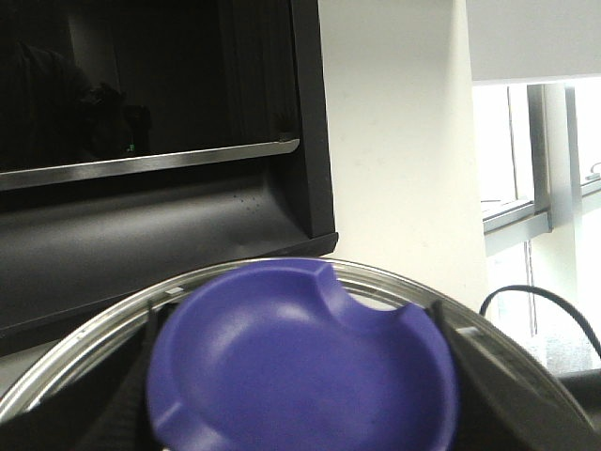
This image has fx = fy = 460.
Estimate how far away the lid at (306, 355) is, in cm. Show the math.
Real span ≈ 5.3 cm
Opposite edges: (153, 355), (450, 355)
Span in pixels = 450 − 153 = 297 px
Depth = focal length × real span / span in pixels = 460 × 5.3 / 297 = 8.2 cm
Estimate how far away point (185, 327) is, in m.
0.087
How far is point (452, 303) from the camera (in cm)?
17.2
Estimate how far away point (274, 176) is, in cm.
48.8
